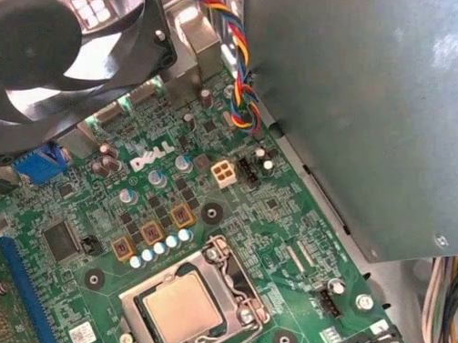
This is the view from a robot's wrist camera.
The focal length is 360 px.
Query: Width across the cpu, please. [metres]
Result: Approximately 0.033 meters.
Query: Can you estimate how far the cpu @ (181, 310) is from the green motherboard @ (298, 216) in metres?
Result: Approximately 0.080 meters.
